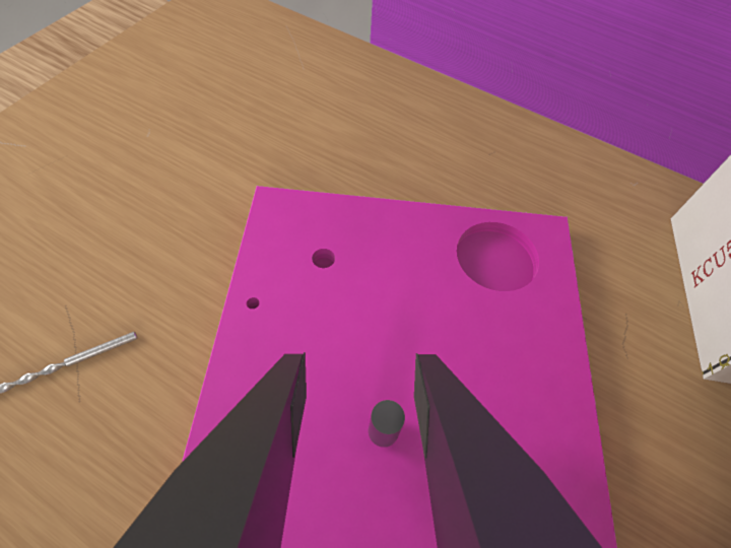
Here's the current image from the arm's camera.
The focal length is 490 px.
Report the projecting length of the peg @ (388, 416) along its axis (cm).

1.9

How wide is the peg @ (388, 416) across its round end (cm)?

1.1

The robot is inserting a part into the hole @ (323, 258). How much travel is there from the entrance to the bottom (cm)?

0.8

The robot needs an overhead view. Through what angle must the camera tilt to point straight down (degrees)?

31

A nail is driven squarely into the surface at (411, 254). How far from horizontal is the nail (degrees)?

90

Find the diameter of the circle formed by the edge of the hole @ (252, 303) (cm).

0.5

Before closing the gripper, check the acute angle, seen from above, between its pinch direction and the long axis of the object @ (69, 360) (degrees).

27

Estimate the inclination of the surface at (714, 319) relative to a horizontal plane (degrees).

90

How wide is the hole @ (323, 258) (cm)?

1.0

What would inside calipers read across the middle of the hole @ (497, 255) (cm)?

3.6

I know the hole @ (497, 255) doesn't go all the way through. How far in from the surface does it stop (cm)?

0.7

